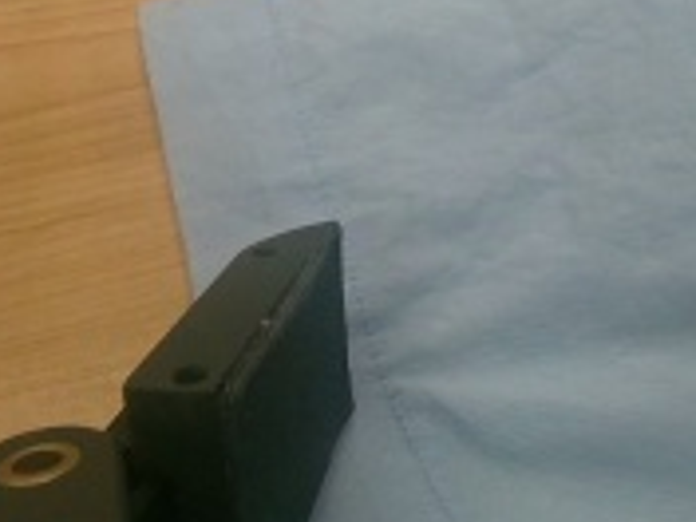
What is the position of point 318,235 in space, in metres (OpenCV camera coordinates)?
(-0.003, -0.003, 0.095)

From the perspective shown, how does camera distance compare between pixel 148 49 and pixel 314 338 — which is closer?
pixel 314 338

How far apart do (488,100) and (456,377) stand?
39 mm

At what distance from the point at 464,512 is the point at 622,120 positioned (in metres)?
0.052

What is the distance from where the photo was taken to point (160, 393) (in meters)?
0.070

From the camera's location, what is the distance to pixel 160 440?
7.0cm

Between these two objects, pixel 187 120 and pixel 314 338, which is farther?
pixel 187 120

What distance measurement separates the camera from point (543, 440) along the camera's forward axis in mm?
87

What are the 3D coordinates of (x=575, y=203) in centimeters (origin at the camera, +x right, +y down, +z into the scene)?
(2.7, -0.7, 9.9)

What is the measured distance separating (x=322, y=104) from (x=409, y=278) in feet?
0.101

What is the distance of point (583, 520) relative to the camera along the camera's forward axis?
84 millimetres

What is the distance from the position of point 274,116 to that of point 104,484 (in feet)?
0.204

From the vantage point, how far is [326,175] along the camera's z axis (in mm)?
109

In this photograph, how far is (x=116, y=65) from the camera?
0.475ft

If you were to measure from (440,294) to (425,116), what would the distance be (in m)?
0.027

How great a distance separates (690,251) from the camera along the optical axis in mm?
92

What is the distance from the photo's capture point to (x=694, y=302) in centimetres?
9.0

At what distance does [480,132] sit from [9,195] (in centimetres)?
7.0

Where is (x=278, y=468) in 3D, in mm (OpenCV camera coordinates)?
(-6, 18, 78)

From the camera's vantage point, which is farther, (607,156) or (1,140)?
(1,140)

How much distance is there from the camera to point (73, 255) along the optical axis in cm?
12.8
